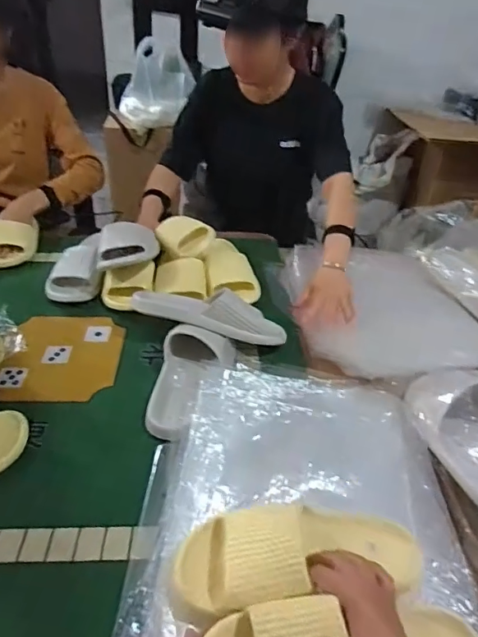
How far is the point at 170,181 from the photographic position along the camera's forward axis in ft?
3.81

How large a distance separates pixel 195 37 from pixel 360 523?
2.26m

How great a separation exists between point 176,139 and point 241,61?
278 mm

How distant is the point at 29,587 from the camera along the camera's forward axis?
0.55 meters

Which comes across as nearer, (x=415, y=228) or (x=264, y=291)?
(x=264, y=291)

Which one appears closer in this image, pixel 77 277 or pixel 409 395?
pixel 409 395

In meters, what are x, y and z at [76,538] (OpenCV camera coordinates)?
(-0.189, 0.256, 0.530)

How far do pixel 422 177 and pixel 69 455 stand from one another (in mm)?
2064

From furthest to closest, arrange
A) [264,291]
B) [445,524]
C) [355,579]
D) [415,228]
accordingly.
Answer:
[415,228], [264,291], [445,524], [355,579]

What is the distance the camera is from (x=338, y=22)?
1.96m

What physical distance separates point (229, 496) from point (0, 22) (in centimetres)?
109.9

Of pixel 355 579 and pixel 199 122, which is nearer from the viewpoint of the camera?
pixel 355 579

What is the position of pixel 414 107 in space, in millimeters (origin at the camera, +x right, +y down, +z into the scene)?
(884, -1062, 2299)

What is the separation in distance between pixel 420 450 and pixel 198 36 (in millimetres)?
2172

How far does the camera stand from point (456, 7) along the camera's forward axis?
80.66 inches

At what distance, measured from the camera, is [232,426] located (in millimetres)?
611

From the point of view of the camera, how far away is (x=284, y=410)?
654mm

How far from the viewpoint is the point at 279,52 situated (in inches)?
37.34

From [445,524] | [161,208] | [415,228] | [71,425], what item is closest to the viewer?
[445,524]

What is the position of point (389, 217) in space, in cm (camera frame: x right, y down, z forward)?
(71.7, -47.9, 217.0)

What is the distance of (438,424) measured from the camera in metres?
0.62

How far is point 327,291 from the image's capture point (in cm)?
88.7

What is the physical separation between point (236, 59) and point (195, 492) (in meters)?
0.83
